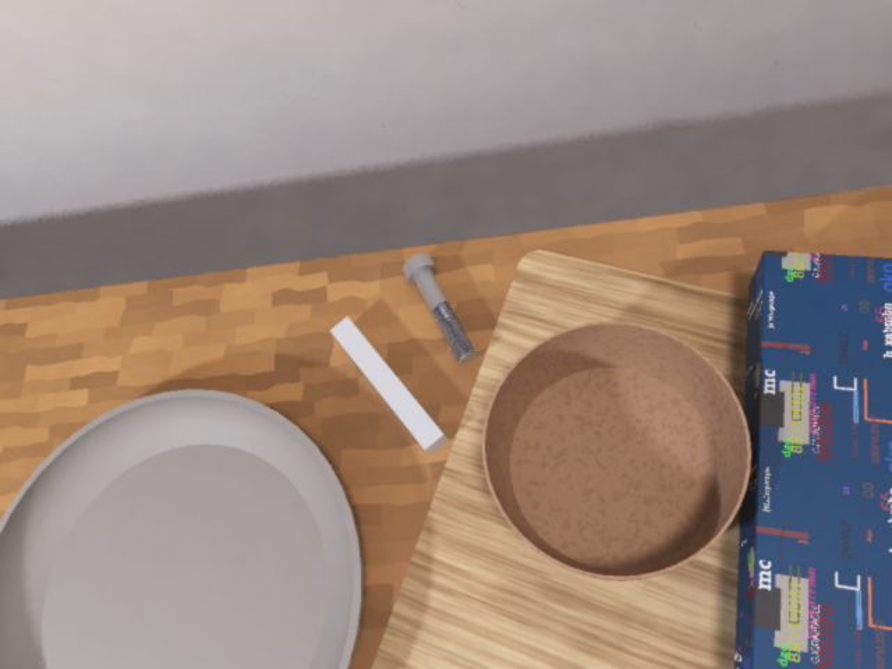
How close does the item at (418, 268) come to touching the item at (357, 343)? ~0.032 metres
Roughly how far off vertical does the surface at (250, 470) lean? ~90 degrees
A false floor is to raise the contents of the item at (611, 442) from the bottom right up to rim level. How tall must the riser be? ~0.047 metres
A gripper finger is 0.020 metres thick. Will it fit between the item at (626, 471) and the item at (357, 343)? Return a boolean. True
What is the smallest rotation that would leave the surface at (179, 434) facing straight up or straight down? ~30 degrees
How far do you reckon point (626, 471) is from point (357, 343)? ~0.165 metres
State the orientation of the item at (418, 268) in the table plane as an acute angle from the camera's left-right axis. ~64 degrees
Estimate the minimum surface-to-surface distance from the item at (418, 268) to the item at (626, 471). ~0.039 metres
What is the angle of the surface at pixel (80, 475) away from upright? ~52 degrees
